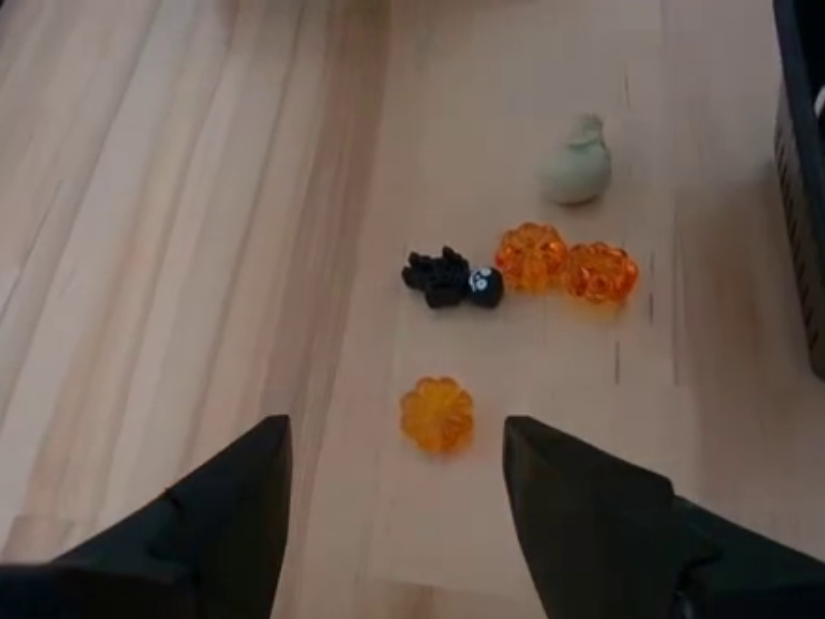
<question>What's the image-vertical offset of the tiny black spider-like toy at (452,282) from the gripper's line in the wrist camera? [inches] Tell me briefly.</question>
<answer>Approximately 0.2 in up.</answer>
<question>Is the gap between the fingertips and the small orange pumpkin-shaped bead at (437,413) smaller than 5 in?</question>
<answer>Yep.</answer>
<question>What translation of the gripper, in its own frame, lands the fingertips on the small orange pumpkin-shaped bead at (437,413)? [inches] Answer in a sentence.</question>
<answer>The gripper should go 0.6 in to the right, 1.1 in down and 2.8 in forward.</answer>
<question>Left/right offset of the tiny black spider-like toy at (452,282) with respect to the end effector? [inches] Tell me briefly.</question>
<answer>Probably 0.9 in to the right.</answer>
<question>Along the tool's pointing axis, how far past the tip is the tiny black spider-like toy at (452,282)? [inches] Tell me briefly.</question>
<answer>4.1 in ahead.</answer>
